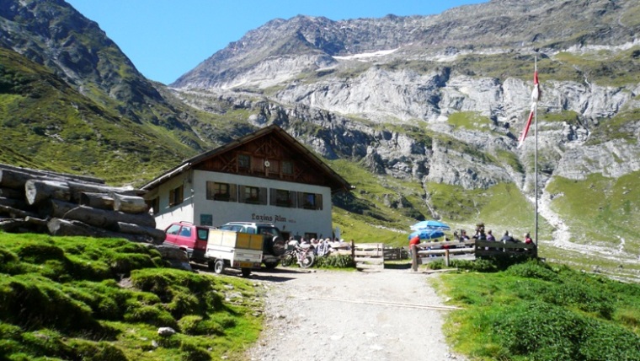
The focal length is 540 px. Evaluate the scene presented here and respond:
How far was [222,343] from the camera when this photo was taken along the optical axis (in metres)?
12.4

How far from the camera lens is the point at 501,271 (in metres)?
26.6

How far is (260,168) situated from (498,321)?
3050 centimetres

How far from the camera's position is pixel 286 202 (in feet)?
143

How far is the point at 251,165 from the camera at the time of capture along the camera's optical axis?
137 ft

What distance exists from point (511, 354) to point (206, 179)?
30.0 m

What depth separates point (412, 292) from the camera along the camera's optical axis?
21062mm

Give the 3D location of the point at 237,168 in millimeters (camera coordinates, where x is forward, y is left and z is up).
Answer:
(40875, 6315, 930)

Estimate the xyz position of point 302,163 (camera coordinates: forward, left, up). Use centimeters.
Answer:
(4506, 145, 145)

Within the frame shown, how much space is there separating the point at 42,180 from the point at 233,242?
8561 mm

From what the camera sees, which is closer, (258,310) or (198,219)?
(258,310)

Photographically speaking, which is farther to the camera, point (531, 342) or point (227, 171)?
point (227, 171)

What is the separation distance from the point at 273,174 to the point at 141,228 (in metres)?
23.7

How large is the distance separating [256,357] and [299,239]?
29.5m

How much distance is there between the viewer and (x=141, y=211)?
2056 cm

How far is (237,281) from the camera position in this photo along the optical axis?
20.2 metres

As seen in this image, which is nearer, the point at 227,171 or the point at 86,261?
the point at 86,261

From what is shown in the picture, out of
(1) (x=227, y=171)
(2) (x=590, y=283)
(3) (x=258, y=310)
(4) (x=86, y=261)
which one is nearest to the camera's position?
(4) (x=86, y=261)

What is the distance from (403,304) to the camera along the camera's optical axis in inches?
709

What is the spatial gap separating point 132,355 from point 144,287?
3.47 meters

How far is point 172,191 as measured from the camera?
138 ft

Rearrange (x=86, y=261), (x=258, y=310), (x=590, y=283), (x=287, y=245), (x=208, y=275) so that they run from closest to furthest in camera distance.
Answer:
(x=86, y=261)
(x=258, y=310)
(x=208, y=275)
(x=590, y=283)
(x=287, y=245)

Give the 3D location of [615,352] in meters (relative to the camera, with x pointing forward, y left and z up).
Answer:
(11.69, -6.43, -3.75)
